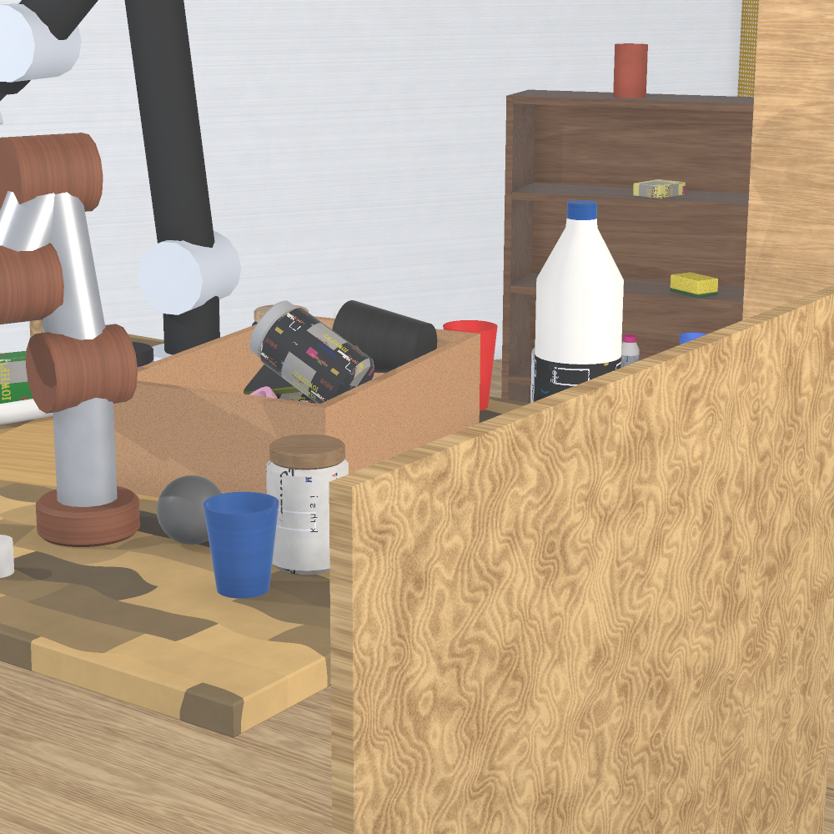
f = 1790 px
Depth to the surface at (443, 344), please.
[A] 2.09 m [B] 1.40 m
Answer: A
depth of the jar near (308, 353)
[A] 3.61 m [B] 0.96 m [C] 1.86 m [D] 7.00 m
Answer: C
quick q: the surface at (303, 76) farther from cam than the cup near (384, 334)?
[A] Yes [B] No
Answer: A
Taking depth into account, what's the distance between the cup near (384, 334) and the surface at (366, 30)?
[A] 2.11 m [B] 3.76 m [C] 6.72 m
Answer: B
Is the surface at (409, 342) set back farther from the camera than the surface at (692, 413)?
[A] No [B] Yes
Answer: B
For this image, determine the depth of the surface at (52, 329).
[A] 0.88 m [B] 3.26 m [C] 6.26 m [D] 1.69 m
Answer: D
Let me check the distance from the surface at (692, 413) to the jar near (308, 353).
[A] 0.11 m [B] 0.82 m [C] 0.22 m [D] 0.42 m
Answer: D
